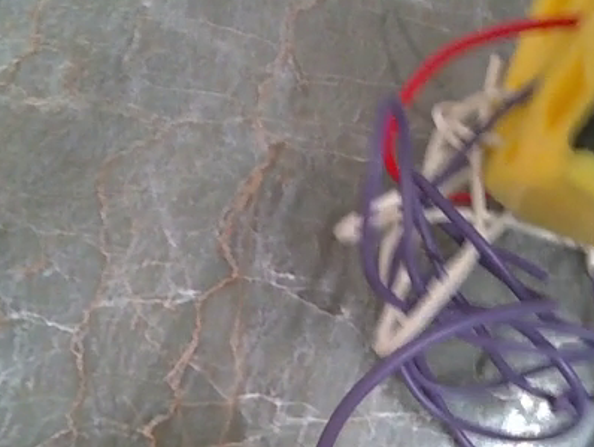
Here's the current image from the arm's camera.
camera-to-point at (109, 57) distance: 125 mm
farther of the point at (448, 72) and the point at (21, 275): The point at (448, 72)
distance from camera to the point at (409, 112): 133 mm
point-to-point distance the point at (123, 106)–the point at (136, 157): 12 mm
viewer distance to the point at (123, 106): 122 mm
measured depth of the point at (136, 157): 119 mm
the point at (94, 216) camera depth: 114 mm
